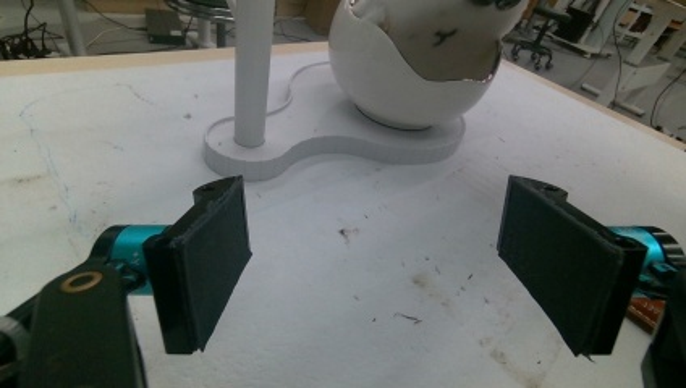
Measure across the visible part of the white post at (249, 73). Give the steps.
True span ~ 1.8 cm
Endpoints: (237, 73), (267, 73)
Apparent span = 267 - 237 = 30 px
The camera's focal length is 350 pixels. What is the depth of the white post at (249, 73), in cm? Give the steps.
Distance from the camera = focal length * true span / apparent span = 350 * 1.8 / 30 = 21.0 cm
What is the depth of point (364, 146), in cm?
27.2
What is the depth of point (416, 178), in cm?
27.0
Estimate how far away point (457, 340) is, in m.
0.171
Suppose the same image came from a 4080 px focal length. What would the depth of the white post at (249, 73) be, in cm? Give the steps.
Distance from the camera = focal length * true span / apparent span = 4080 * 1.8 / 30 = 244.8 cm
